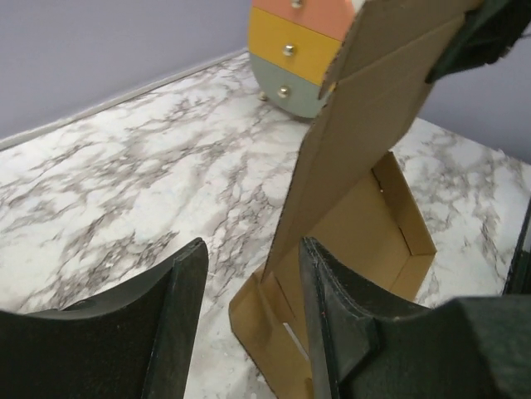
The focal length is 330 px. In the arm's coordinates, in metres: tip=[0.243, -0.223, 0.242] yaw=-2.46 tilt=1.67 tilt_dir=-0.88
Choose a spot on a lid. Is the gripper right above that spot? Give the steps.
Lid: at (365, 142)
Going straight down, the gripper lands at: (246, 331)
Error right in the image ~ 0.075 m
Error up in the image ~ 0.095 m
Image right, in the arm's axes = (cos(yaw), sin(yaw)) = (cos(-2.46), sin(-2.46)) = (-0.777, -0.630)
Image up, in the arm's axes = (-sin(yaw), cos(yaw)) = (0.630, -0.777)
Move = error right * image right + error up * image up = 0.075 * (-0.777, -0.630) + 0.095 * (0.630, -0.777) = (0.002, -0.121) m
Target = tip + move = (0.243, -0.223) + (0.002, -0.121) = (0.245, -0.344) m
Distance to move = sqrt(0.002**2 + (-0.121)**2) = 0.121 m
Lined up (within 0.02 m)? 0.121 >= 0.02, so no
